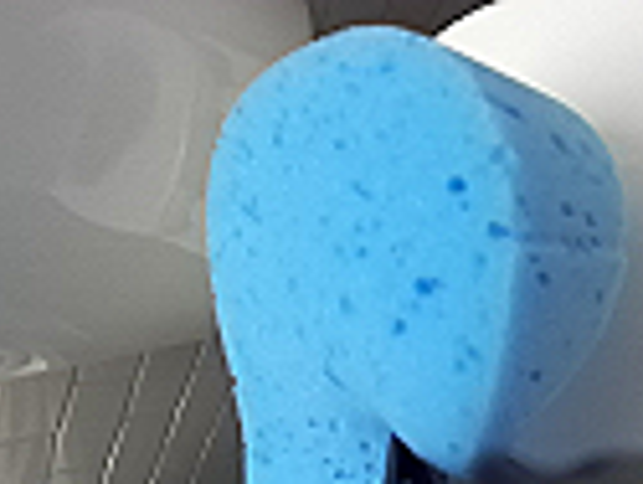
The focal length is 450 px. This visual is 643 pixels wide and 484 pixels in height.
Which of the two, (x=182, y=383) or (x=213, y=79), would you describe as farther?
(x=182, y=383)

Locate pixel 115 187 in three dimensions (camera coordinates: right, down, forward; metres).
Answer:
(-0.135, -0.036, 0.307)

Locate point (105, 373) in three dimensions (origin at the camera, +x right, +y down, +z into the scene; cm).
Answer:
(-28.5, 17.4, 61.3)

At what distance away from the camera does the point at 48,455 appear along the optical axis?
24.63 inches

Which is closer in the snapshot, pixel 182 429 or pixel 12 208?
pixel 12 208

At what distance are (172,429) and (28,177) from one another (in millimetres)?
570

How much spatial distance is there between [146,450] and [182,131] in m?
0.602

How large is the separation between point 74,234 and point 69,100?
85 millimetres

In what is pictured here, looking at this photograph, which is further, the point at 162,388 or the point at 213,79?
the point at 162,388

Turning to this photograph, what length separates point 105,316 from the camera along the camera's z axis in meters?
0.351

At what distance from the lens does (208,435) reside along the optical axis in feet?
2.593

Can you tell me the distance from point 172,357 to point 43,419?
166mm

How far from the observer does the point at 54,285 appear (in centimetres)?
31.8

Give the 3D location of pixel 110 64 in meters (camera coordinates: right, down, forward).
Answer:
(-0.129, -0.110, 0.287)

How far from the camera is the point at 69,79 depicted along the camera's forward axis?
0.278 meters

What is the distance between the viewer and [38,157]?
282 millimetres

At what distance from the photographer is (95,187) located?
0.991ft

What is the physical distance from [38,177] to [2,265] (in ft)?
0.204

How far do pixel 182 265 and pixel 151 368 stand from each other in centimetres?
36.2

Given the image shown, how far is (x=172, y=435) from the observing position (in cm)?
74.2

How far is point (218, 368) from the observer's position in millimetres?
723
